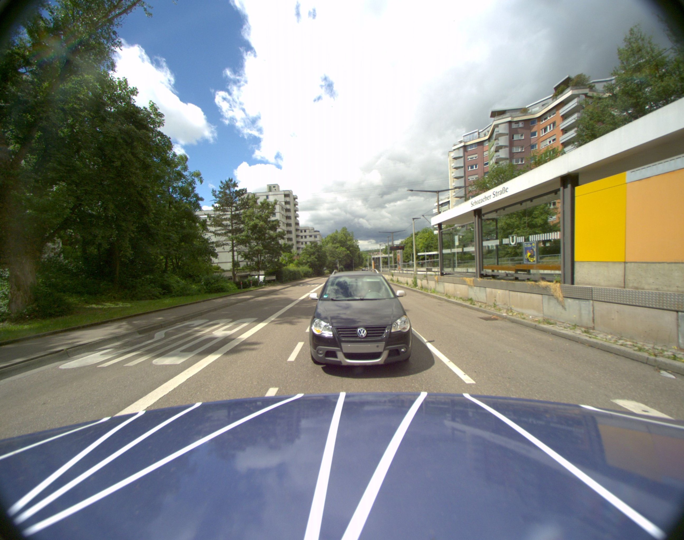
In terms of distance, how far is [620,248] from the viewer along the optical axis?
424 centimetres

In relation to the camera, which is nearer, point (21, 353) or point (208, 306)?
point (21, 353)

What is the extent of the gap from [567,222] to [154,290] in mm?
21950

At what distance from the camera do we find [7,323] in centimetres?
752

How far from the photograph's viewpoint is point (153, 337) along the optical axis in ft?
21.4

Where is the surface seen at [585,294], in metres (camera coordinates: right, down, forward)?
(4.91, 0.44, 4.86)

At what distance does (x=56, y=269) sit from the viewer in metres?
15.5

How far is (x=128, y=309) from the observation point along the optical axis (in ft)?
35.4

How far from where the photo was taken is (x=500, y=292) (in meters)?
7.56

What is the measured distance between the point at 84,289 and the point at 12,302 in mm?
6074

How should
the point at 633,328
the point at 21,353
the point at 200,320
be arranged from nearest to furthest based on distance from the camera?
the point at 633,328, the point at 21,353, the point at 200,320

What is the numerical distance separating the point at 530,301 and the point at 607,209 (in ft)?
8.95

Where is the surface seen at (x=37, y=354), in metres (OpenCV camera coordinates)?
(-6.34, 1.70, 4.98)

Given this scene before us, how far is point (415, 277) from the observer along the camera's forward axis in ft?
54.5

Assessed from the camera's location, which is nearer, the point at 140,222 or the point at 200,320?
the point at 200,320

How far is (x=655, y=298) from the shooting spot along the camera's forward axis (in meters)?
3.79

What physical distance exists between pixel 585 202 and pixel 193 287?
22.3 meters

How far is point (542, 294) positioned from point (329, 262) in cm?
5735

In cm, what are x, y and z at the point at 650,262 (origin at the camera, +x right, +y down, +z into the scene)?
(489, -17, 382)

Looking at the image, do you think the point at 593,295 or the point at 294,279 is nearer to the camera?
the point at 593,295

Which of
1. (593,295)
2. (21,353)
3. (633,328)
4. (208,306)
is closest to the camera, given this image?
(633,328)

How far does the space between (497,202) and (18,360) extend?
11.9 metres

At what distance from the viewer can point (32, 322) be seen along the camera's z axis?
788 centimetres
